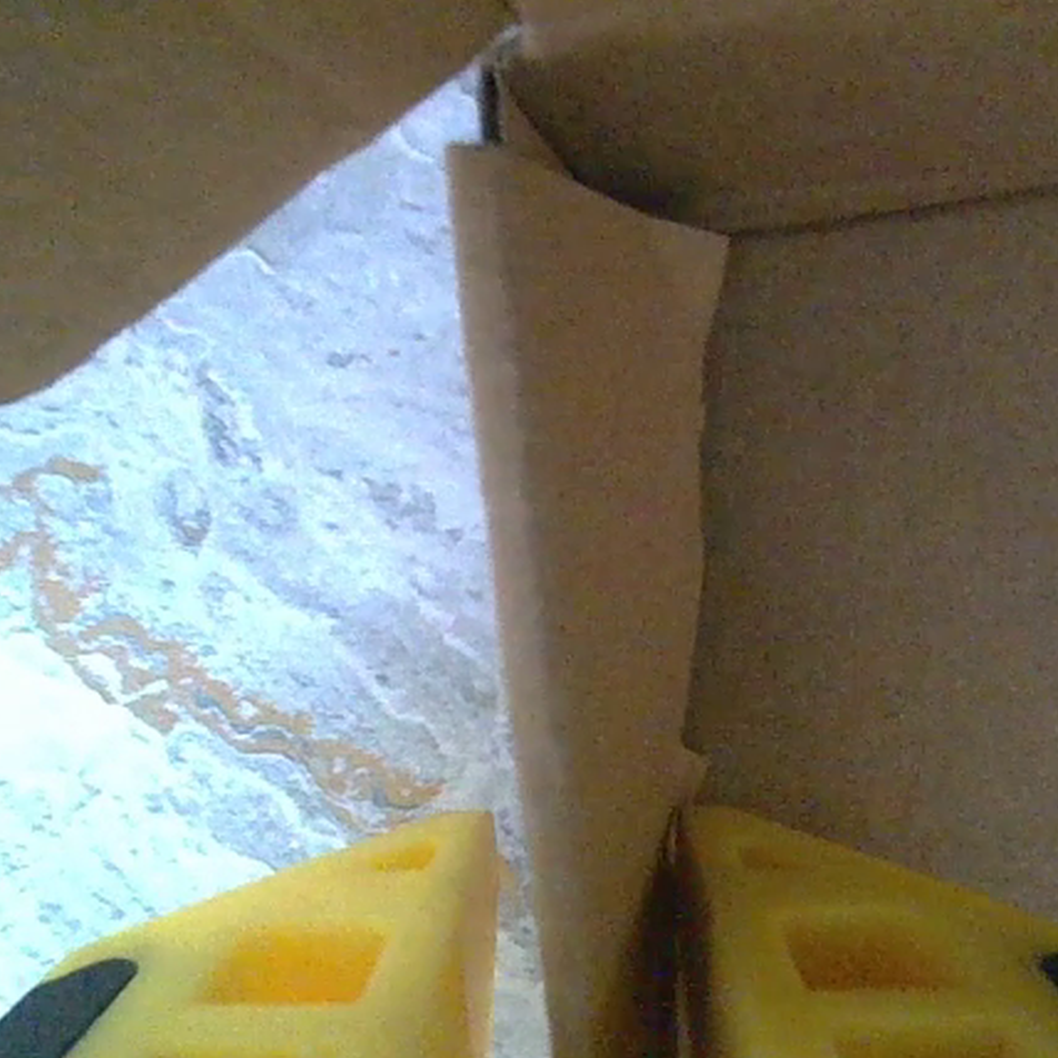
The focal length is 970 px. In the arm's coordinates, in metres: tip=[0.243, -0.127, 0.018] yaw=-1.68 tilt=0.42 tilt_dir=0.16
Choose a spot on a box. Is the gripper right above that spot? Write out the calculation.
Box: at (952, 582)
Going straight down, the gripper lands at: (579, 863)
Error right in the image ~ 0.034 m
Error up in the image ~ 0.028 m
Image right, in the arm's axes = (cos(yaw), sin(yaw)) = (cos(-1.68), sin(-1.68)) = (-0.109, -0.994)
Image up, in the arm's axes = (-sin(yaw), cos(yaw)) = (0.994, -0.109)
Move = error right * image right + error up * image up = 0.034 * (-0.109, -0.994) + 0.028 * (0.994, -0.109) = (0.024, -0.037) m
New position = tip + move = (0.243, -0.127) + (0.024, -0.037) = (0.267, -0.164) m
Distance to move = sqrt(0.024**2 + (-0.037)**2) = 0.044 m
Lined up (within 0.02 m)? 0.044 >= 0.02, so no
